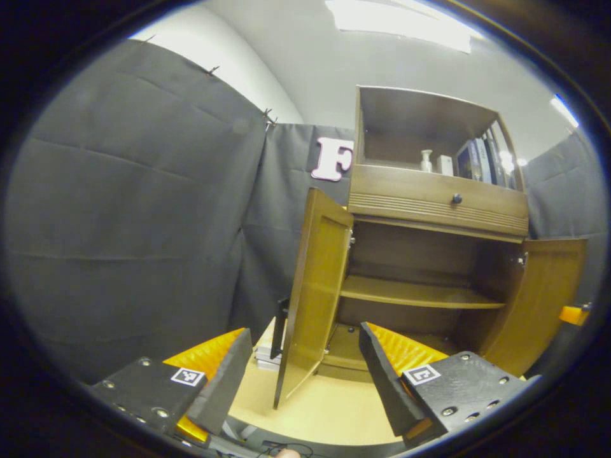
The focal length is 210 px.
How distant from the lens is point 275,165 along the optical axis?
1.10 metres

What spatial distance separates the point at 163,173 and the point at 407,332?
47.21 inches

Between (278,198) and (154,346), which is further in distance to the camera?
(278,198)

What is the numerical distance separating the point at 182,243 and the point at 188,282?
20.8cm

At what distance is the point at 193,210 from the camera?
2.682 feet

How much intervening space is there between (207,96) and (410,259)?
123.6 centimetres

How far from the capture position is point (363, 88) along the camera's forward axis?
0.53 meters

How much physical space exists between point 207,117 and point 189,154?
260mm

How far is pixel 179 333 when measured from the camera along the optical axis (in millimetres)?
704

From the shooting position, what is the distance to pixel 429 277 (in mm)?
605

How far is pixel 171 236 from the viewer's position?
0.72 meters

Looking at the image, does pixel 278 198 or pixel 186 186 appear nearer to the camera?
pixel 186 186

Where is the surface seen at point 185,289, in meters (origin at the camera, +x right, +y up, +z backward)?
(-0.548, -0.313, -0.776)

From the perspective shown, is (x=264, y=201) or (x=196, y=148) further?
(x=264, y=201)

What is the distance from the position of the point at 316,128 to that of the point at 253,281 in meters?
1.08

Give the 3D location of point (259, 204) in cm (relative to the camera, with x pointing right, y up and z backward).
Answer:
(-24.9, 15.1, -107.2)

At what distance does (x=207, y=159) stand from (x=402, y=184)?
0.87 metres

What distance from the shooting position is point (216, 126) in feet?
2.81

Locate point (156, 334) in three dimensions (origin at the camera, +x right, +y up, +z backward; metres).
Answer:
(-0.648, -0.518, -0.592)

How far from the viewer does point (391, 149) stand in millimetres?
731

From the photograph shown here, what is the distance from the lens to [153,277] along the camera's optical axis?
24.75 inches
